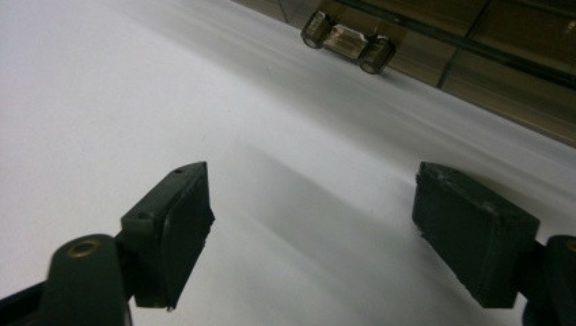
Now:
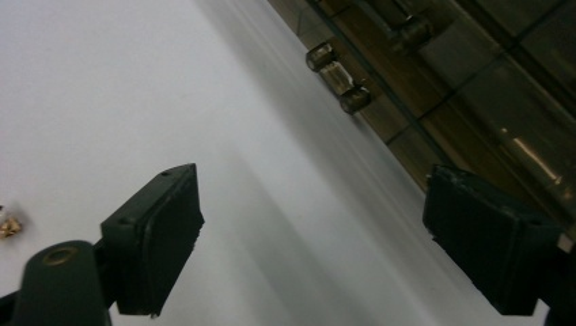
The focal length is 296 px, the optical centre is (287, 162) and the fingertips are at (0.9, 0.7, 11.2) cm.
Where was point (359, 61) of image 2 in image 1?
[362, 10]
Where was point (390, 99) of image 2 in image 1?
[417, 32]
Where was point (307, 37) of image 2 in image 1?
[298, 18]
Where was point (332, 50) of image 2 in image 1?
[326, 16]
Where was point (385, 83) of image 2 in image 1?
[402, 17]
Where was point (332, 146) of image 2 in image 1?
[374, 118]
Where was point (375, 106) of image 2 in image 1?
[403, 50]
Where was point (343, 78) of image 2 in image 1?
[352, 39]
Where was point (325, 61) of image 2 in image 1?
[324, 31]
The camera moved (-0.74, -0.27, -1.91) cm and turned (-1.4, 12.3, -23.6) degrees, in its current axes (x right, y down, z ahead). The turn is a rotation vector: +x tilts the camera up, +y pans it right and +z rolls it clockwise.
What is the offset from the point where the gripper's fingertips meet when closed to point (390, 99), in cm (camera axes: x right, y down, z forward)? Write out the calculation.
In image 1: (417, 32)
Lens distortion: small
Corrected for the turn = (417, 32) rotated by (1.4, -12.3, 23.6) degrees = (387, 81)
Parallax in y = 81 - 99 = -18 px
Pixels from centre = 81 - 162 = -81 px
Depth = (focal length * move down - pixels from centre * move ahead) / parallax = (296 * (-0.27) - (-81) * (-1.91)) / (-18) = (-79.92 - 154.71) / (-18) = -234.63 / (-18) = 13.0 cm
Right of the camera = (x - centre x) * depth / focal length = (390 - 287) * 13.0 / 296 = 4.5 cm
Down from the camera = (y - centre y) * depth / focal length = (99 - 162) * 13.0 / 296 = -2.8 cm
Offset = (right, down, depth) - fingertips = (4.5, -2.8, 13.0) - (0.9, 0.7, 11.2) = (3.6, -3.5, 1.8) cm
Between the fingers? no
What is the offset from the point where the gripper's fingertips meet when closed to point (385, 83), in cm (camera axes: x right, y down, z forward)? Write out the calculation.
In image 1: (402, 17)
Lens distortion: small
Corrected for the turn = (402, 17) rotated by (1.4, -12.3, 23.6) degrees = (381, 62)
Parallax in y = 62 - 83 = -21 px
Pixels from centre = 62 - 162 = -100 px
Depth = (focal length * move down - pixels from centre * move ahead) / parallax = (296 * (-0.27) - (-100) * (-1.91)) / (-21) = (-79.92 - 191) / (-21) = -270.92 / (-21) = 12.9 cm
Right of the camera = (x - centre x) * depth / focal length = (385 - 287) * 12.9 / 296 = 4.3 cm
Down from the camera = (y - centre y) * depth / focal length = (83 - 162) * 12.9 / 296 = -3.4 cm
Offset = (right, down, depth) - fingertips = (4.3, -3.4, 12.9) - (0.9, 0.7, 11.2) = (3.4, -4.1, 1.7) cm
Between the fingers? no
